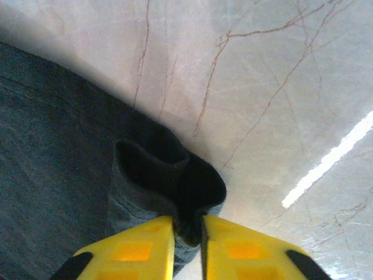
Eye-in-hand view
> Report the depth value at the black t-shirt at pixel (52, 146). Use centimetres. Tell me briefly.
11.4 centimetres from the camera.
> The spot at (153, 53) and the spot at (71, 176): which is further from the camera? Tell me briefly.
It's the spot at (71, 176).
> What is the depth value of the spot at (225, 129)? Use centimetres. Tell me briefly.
Estimated at 8.4 centimetres.
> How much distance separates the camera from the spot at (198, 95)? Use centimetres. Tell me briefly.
Approximately 8.0 centimetres.
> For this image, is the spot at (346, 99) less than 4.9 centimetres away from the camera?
No
